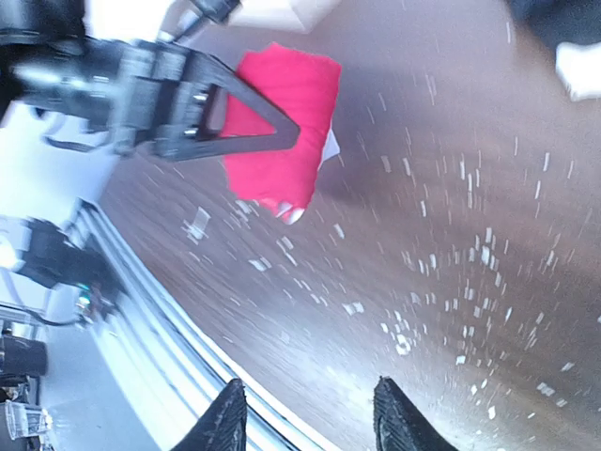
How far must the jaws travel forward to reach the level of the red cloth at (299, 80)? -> Roughly 0.148 m.
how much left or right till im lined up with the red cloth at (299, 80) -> From here, 0.005 m to the left.
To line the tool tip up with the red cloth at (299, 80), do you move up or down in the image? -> Camera frame says up.
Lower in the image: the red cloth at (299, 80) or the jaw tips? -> In the image, the jaw tips appear lower than the red cloth at (299, 80).
